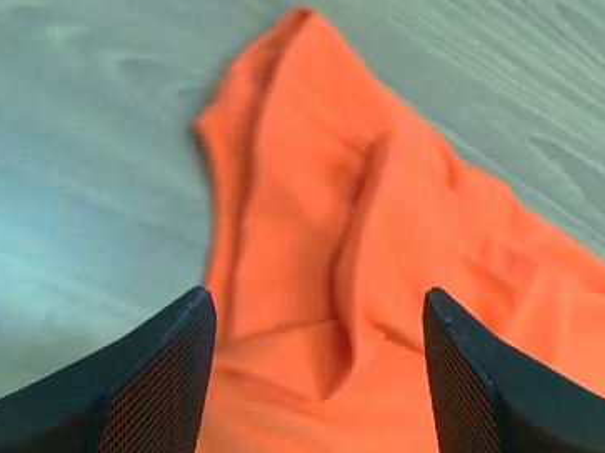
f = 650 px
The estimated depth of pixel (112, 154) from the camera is 26.9 centimetres.
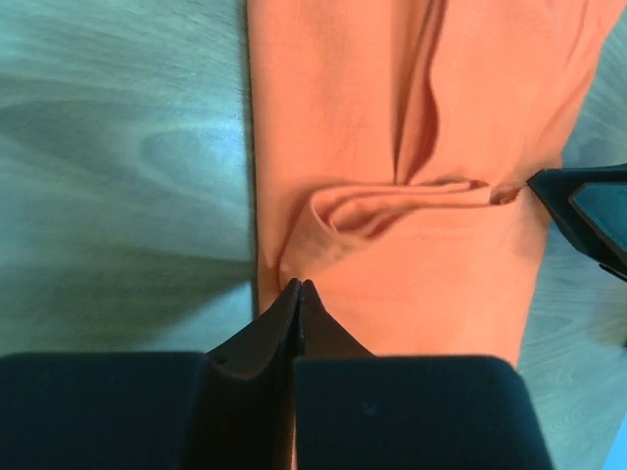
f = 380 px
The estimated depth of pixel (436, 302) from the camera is 19.3 centimetres.
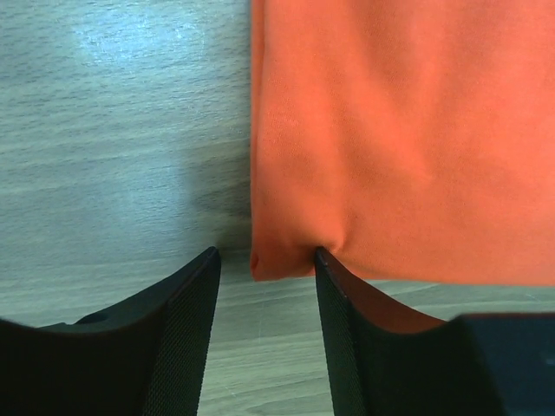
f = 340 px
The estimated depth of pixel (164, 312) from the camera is 8.0 centimetres.
